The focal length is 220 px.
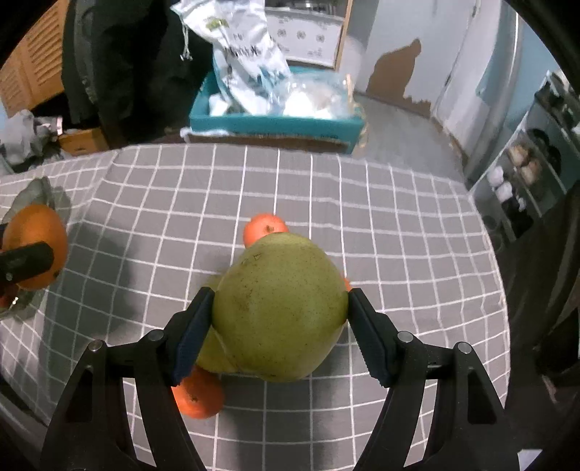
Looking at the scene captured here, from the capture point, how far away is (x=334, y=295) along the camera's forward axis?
92 millimetres

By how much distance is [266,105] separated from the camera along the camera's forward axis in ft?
1.37

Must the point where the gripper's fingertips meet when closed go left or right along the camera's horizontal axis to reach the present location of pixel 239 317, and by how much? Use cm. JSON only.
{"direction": "left", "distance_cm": 1.8}

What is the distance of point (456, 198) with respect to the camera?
10.62 inches

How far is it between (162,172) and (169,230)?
8.6 centimetres

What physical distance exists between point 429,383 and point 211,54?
73.1 cm

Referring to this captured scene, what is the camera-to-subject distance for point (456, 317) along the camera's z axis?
7.71 inches

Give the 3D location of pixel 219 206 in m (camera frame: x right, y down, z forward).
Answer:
(-0.070, -0.032, 0.248)

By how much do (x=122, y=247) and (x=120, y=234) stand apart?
1.8 centimetres

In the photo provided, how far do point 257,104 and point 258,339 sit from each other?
0.46 metres

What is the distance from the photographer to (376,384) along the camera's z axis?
0.544 ft

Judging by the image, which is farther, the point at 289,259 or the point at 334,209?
the point at 334,209

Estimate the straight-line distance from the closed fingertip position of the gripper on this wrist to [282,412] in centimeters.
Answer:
11.9

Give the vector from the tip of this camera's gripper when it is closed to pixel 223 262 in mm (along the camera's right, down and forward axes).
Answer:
(-59, -8, 93)

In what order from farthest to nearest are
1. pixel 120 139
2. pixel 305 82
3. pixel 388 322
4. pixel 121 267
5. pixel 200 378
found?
pixel 120 139
pixel 305 82
pixel 121 267
pixel 200 378
pixel 388 322

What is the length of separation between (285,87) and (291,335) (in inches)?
18.17

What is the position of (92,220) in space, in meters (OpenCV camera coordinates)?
(-0.230, -0.017, 0.201)

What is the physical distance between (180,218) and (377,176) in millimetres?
257

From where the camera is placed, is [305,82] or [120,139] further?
[120,139]

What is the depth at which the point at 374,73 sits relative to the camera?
110.9 cm

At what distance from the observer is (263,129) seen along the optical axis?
39.1cm

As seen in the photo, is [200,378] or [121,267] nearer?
[200,378]

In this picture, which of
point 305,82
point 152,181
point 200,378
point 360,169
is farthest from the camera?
point 305,82

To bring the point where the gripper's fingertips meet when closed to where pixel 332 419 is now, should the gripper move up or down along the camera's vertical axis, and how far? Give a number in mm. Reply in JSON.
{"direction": "down", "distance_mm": 128}

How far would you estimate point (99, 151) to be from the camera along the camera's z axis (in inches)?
24.49

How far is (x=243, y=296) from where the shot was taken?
0.286 feet

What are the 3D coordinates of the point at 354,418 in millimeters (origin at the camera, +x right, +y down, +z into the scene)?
(67, 168, 145)
